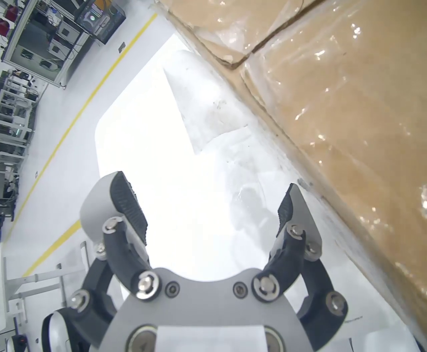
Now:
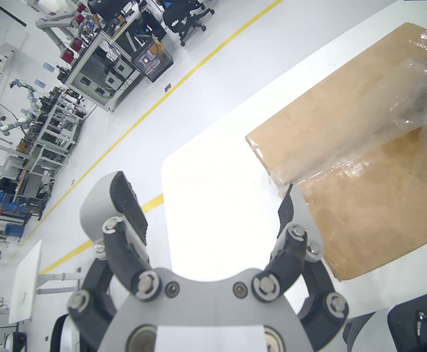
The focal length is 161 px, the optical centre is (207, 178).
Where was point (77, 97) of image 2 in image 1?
[27, 78]
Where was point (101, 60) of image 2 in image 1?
[41, 26]
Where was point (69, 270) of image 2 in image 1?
[50, 267]
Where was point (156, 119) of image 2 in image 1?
[113, 87]
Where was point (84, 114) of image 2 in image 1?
[37, 95]
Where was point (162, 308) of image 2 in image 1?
on the gripper
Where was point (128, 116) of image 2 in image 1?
[82, 89]
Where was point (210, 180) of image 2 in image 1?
[151, 137]
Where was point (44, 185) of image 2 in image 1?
[10, 183]
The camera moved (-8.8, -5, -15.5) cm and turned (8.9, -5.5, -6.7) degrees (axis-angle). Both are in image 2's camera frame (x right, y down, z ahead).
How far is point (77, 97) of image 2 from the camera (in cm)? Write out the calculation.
Same point in image 1: (27, 78)
Lens distortion: too large to triangulate
Depth ≈ 486.6 cm
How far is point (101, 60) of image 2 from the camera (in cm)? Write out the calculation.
Same point in image 1: (41, 26)
Lens distortion: too large to triangulate
Depth ≈ 284.0 cm
